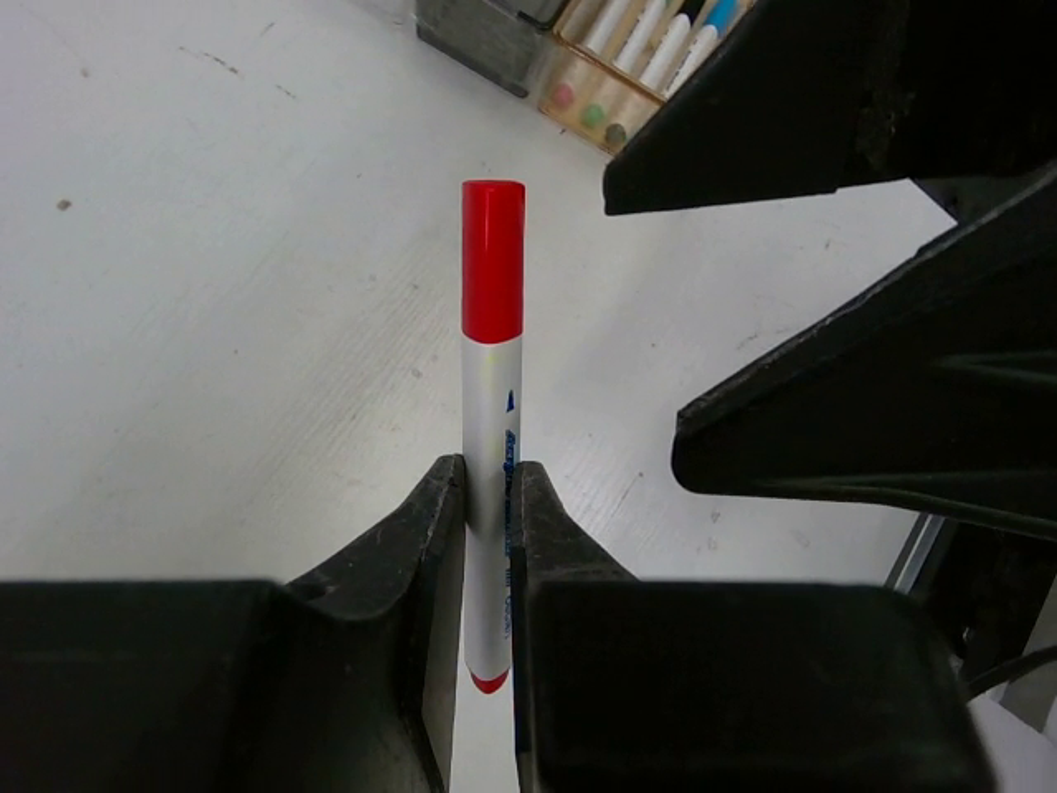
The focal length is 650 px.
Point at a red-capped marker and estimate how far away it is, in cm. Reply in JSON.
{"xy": [492, 372], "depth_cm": 13.3}
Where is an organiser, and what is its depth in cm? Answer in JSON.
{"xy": [479, 30], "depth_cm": 33.5}
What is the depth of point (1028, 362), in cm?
7.5
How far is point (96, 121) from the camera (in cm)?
33.4
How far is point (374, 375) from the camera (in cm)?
34.0
